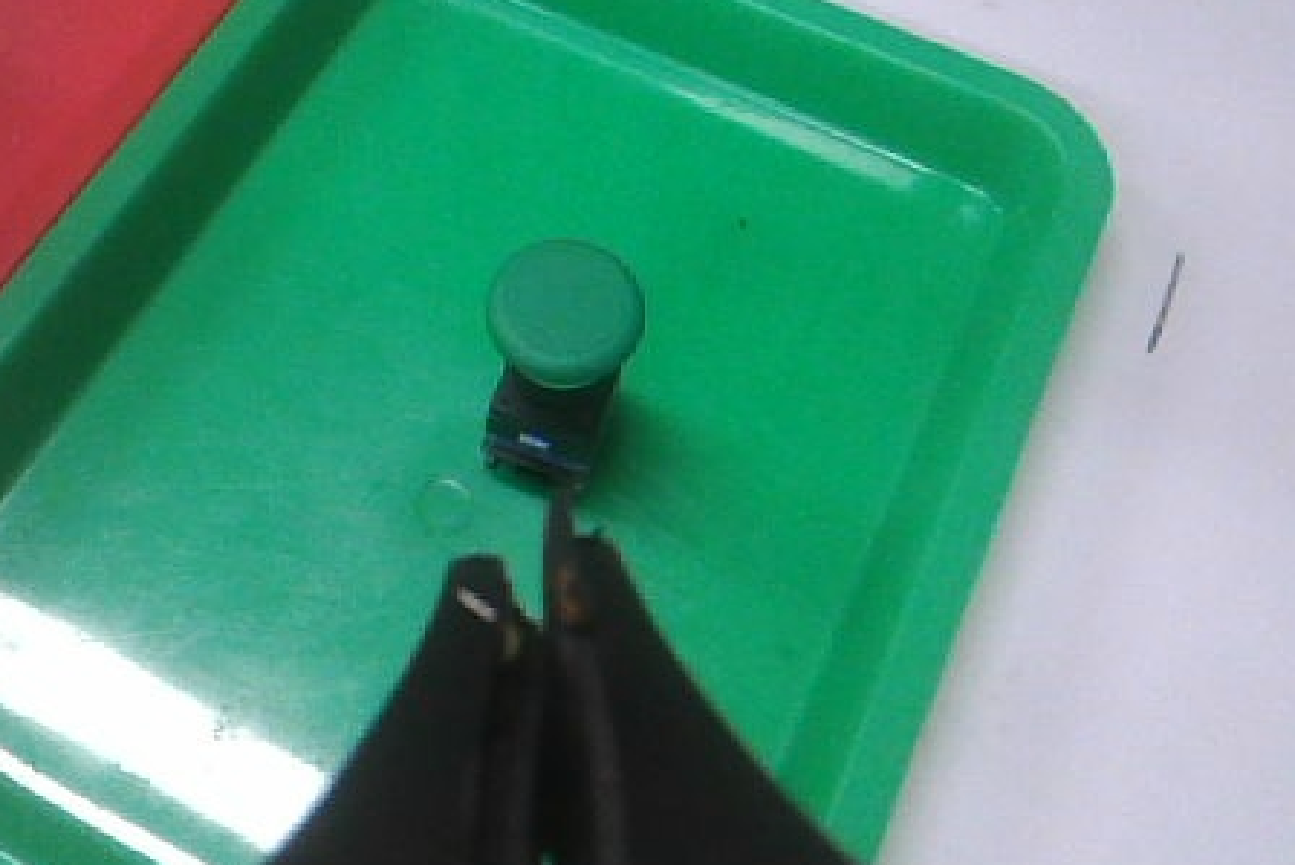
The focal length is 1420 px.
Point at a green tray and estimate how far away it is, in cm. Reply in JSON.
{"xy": [79, 640], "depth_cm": 36.1}
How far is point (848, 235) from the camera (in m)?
0.43
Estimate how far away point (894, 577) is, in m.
0.36
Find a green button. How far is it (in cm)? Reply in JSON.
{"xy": [562, 299], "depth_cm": 33.4}
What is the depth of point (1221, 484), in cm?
39.7
